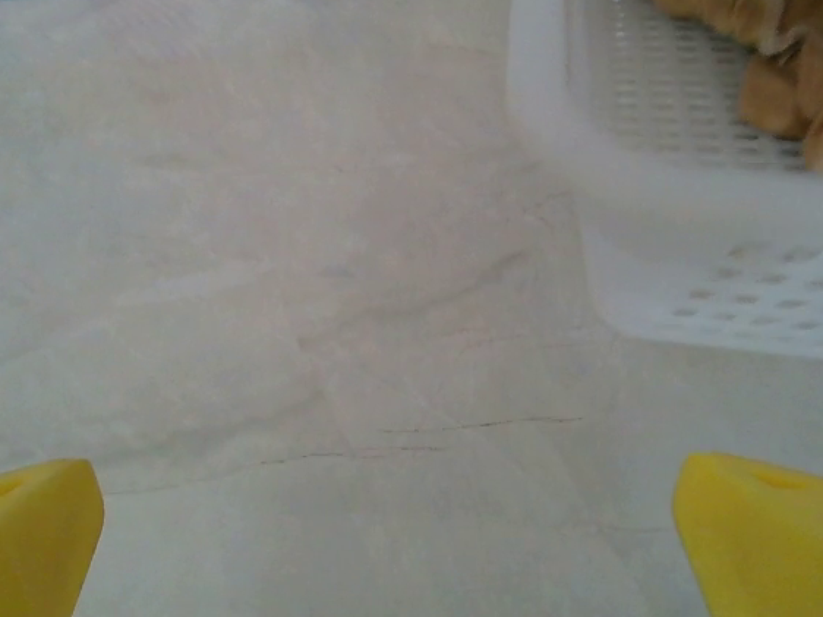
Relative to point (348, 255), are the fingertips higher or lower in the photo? Lower.
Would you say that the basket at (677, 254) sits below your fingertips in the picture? No.
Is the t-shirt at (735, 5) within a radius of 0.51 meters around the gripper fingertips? Yes.
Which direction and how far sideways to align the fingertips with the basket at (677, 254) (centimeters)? 7.6 centimeters to the right.
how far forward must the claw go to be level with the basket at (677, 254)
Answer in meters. About 0.068 meters.
